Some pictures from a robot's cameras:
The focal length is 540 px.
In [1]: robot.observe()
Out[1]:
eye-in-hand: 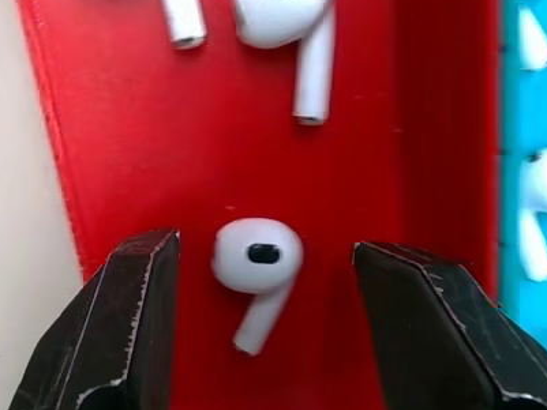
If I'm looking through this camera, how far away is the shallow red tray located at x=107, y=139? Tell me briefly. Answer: The depth is 10.0 cm.
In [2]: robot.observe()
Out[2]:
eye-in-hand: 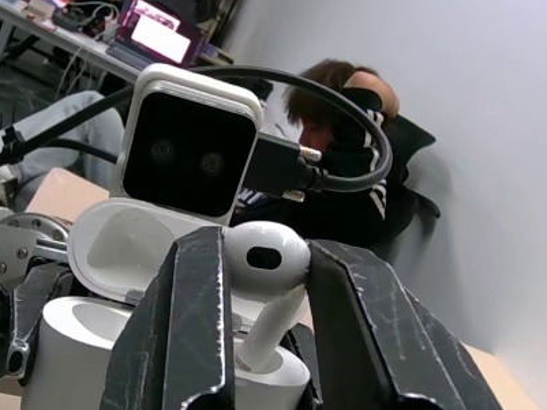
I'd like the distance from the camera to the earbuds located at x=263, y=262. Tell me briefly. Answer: It's about 9.7 cm away.
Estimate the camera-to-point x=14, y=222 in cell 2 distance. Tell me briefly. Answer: 25.6 cm or so.
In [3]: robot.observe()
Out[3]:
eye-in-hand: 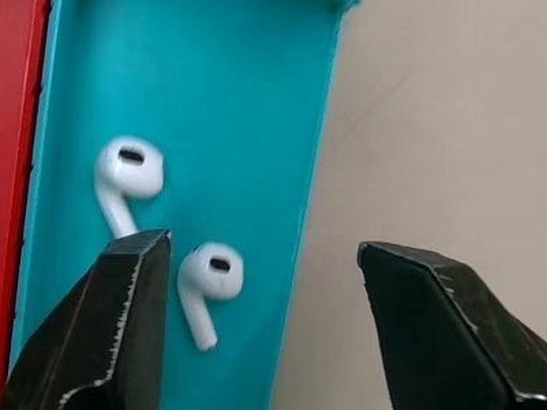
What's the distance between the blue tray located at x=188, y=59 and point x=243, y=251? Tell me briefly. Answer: Estimated: 5.3 cm.
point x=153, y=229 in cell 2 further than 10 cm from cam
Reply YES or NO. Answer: YES
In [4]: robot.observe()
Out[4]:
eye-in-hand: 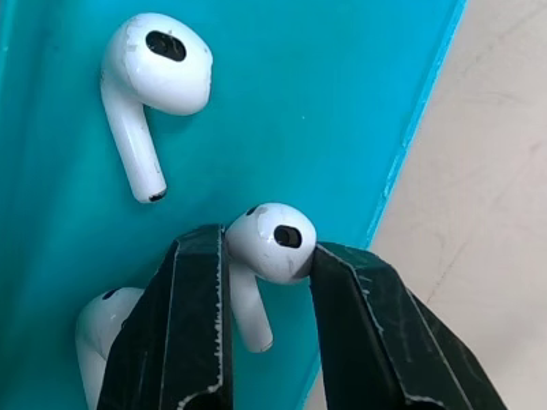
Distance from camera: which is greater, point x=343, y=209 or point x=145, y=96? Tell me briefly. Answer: Point x=343, y=209 is more distant.
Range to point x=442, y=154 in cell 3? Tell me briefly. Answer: Maybe 16.2 cm.
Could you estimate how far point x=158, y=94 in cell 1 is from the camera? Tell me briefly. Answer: I'd estimate 10.0 cm.
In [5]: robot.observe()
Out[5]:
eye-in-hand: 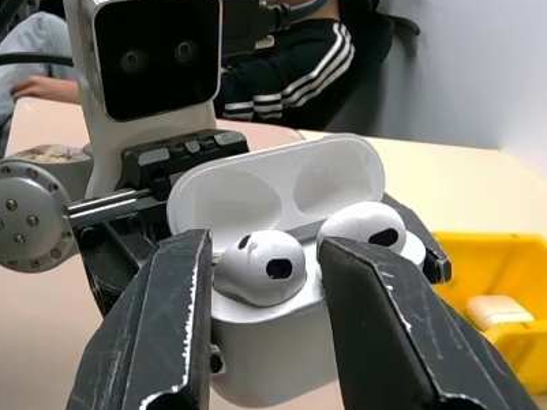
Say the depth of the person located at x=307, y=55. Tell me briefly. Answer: That's 97.4 cm.
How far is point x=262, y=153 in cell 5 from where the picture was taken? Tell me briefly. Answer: Close to 12.8 cm.
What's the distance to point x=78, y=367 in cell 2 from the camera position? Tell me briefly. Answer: Looks like 10.5 cm.
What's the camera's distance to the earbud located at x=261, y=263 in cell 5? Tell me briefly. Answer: 10.5 cm or so.
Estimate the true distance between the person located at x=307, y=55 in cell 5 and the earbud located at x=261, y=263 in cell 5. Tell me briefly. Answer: ~91.4 cm
